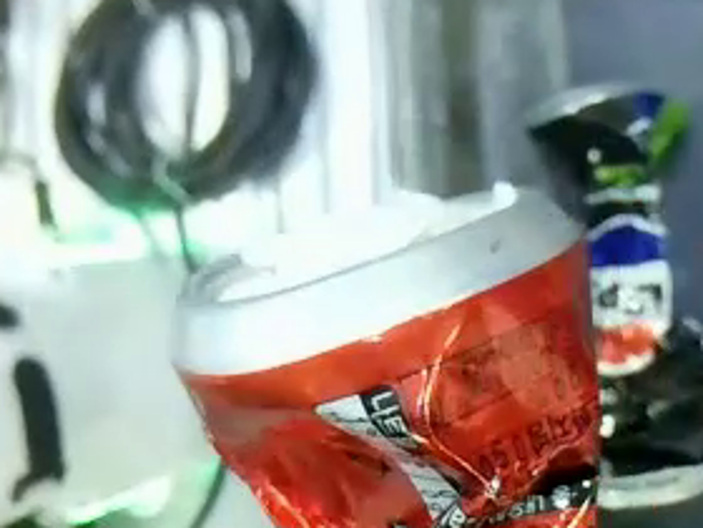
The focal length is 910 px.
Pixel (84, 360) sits 420 mm from the camera.
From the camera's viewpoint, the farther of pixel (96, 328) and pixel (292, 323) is pixel (96, 328).
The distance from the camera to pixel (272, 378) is 108 mm.
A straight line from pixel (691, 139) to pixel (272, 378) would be 226 mm long.
